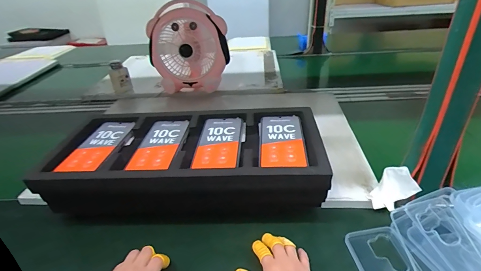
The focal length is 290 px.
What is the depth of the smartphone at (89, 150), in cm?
54.4
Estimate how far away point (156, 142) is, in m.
0.540
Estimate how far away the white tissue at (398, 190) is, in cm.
49.6
